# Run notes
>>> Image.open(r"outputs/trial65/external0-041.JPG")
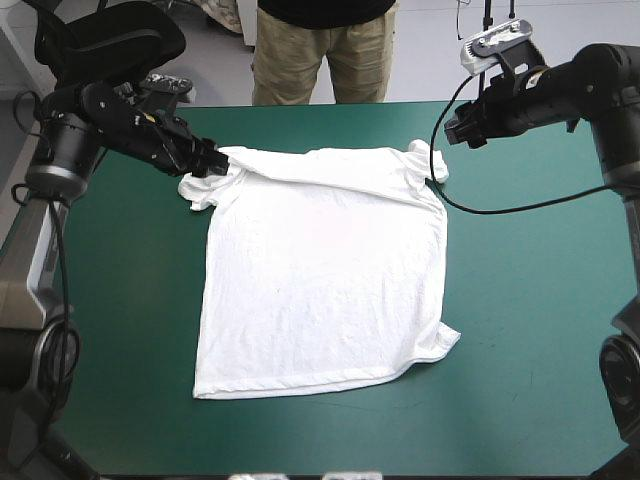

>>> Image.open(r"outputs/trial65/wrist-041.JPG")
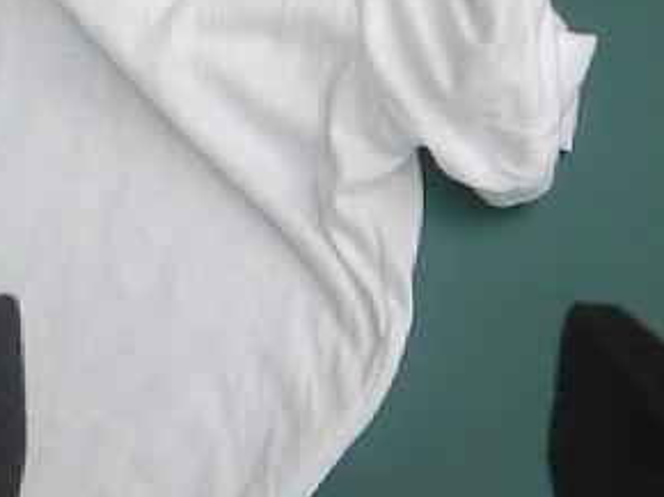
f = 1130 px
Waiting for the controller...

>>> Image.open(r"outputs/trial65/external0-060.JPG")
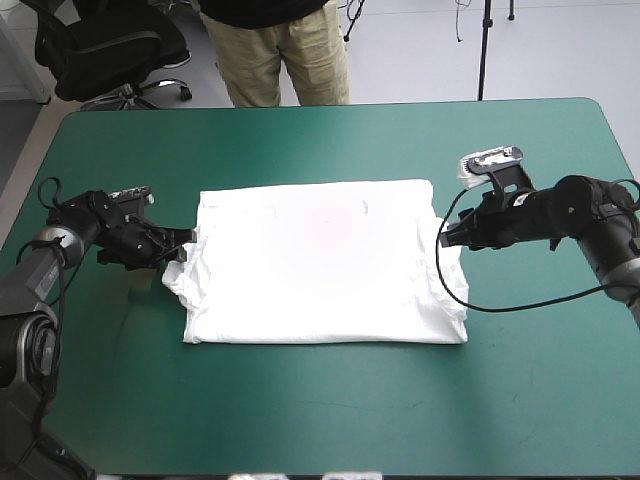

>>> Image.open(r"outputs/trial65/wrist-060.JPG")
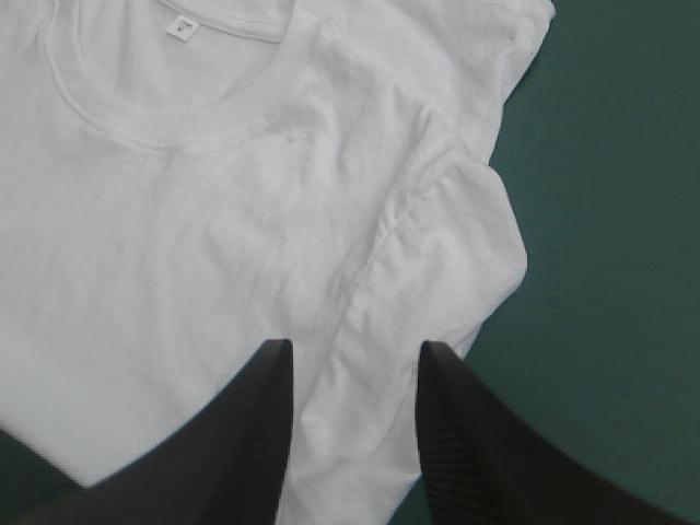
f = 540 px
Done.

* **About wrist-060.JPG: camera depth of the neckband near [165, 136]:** 30.9cm
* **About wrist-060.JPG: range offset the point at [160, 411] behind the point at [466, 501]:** 19.2cm
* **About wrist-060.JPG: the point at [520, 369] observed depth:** 25.8cm
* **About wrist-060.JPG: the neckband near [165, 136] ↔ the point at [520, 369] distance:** 22.7cm
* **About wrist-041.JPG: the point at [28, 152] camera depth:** 42.1cm
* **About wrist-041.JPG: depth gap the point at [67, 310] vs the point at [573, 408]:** 29.0cm
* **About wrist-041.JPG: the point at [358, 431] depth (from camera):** 40.7cm
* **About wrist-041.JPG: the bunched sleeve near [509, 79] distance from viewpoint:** 40.7cm
